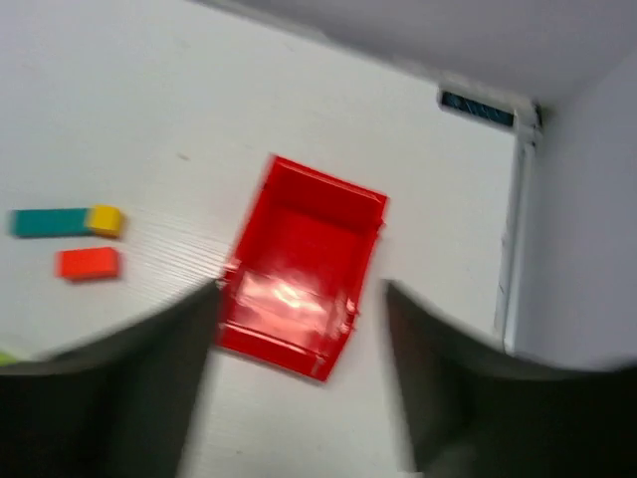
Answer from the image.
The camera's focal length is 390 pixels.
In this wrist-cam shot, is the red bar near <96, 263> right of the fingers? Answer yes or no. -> No.
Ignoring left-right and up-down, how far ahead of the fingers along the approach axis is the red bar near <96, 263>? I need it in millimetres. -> 135
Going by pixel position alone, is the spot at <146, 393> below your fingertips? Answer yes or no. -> Yes.
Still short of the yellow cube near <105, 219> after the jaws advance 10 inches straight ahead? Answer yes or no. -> No.
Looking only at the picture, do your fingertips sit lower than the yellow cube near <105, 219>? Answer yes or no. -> Yes.
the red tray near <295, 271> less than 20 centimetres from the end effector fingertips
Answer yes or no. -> No.
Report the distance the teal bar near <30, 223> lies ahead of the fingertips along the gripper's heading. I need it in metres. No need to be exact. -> 0.17
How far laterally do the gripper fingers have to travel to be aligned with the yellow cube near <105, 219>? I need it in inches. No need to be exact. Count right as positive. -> -8
